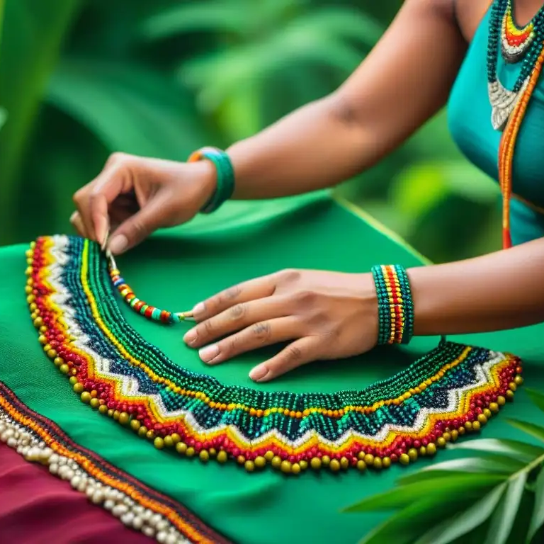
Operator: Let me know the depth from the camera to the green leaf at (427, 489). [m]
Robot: 0.991 m
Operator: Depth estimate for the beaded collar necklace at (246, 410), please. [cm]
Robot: 114.0 cm
